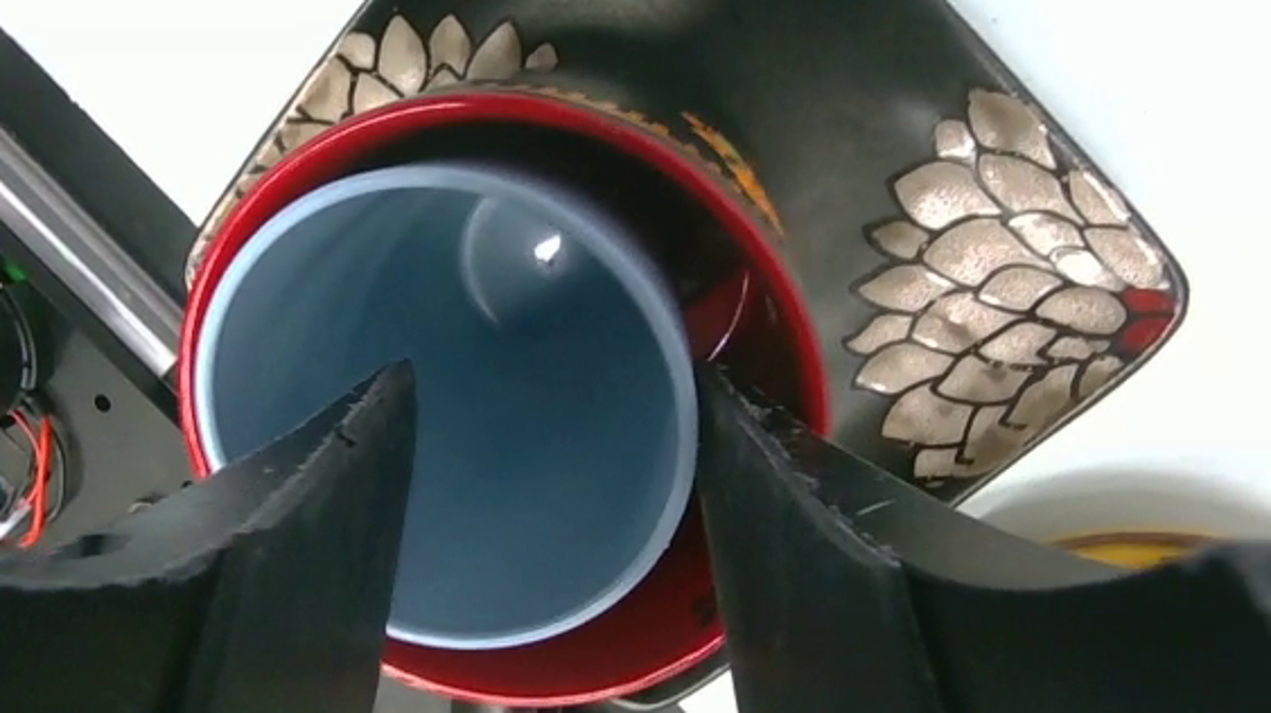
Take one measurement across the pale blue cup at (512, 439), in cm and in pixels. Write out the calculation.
Actual size ≈ 7.7 cm
Edge pixels: (278, 215), (648, 569)
Size in pixels = √((648 - 278)² + (569 - 215)²) = 512 px
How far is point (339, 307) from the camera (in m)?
0.165
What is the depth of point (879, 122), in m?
0.214
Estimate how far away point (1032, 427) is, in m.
0.213
